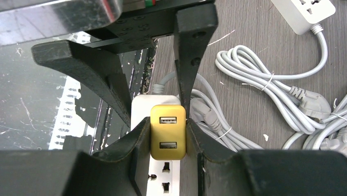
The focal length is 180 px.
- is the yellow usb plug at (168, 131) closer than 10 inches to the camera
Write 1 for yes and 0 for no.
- 1
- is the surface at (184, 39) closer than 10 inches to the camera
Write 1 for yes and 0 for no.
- 1
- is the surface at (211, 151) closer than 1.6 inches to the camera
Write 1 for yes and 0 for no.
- 0
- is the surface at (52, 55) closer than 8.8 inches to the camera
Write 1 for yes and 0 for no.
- 1
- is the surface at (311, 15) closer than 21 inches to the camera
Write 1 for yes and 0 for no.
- 1
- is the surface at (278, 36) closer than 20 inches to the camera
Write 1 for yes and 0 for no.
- 1
